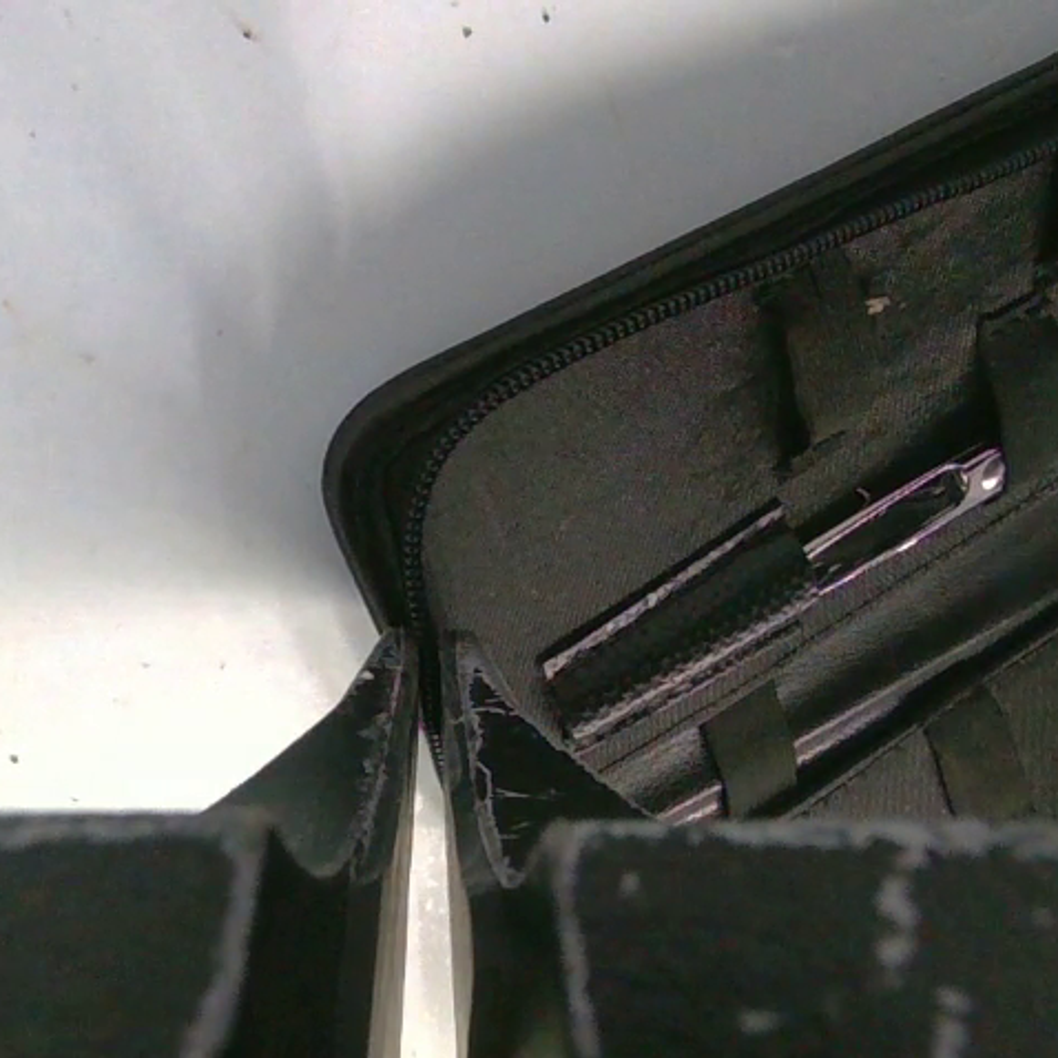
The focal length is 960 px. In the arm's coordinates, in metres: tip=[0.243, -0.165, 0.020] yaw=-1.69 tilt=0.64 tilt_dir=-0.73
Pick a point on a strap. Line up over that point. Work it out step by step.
Strap: at (972, 742)
Going straight down, the gripper lands at: (402, 620)
Error right in the picture ≈ 0.123 m
Error up in the picture ≈ -0.045 m
Picture right, in the arm's axes = (cos(yaw), sin(yaw)) = (cos(-1.69), sin(-1.69)) = (-0.119, -0.993)
Picture up, in the arm's axes = (-sin(yaw), cos(yaw)) = (0.993, -0.119)
Move = error right · picture right + error up · picture up = 0.123 · (-0.119, -0.993) + (-0.045) · (0.993, -0.119) = (-0.059, -0.117) m
Target = tip + move = (0.243, -0.165) + (-0.059, -0.117) = (0.184, -0.282) m
Distance to move = √((-0.059)² + (-0.117)²) = 0.131 m
Already lined up (within 0.02 m)? 0.131 ≥ 0.02, so no
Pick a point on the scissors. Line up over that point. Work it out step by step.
Scissors: at (961, 485)
Going straight down, the gripper lands at: (402, 620)
Error right in the picture ≈ 0.108 m
Error up in the picture ≈ 0.015 m
Picture right, in the arm's axes = (cos(yaw), sin(yaw)) = (cos(-1.69), sin(-1.69)) = (-0.119, -0.993)
Picture up, in the arm's axes = (-sin(yaw), cos(yaw)) = (0.993, -0.119)
Move = error right · picture right + error up · picture up = 0.108 · (-0.119, -0.993) + 0.015 · (0.993, -0.119) = (0.002, -0.109) m
Target = tip + move = (0.243, -0.165) + (0.002, -0.109) = (0.245, -0.274) m
Distance to move = √(0.002² + (-0.109)²) = 0.109 m
Already lined up (within 0.02 m)? 0.109 ≥ 0.02, so no
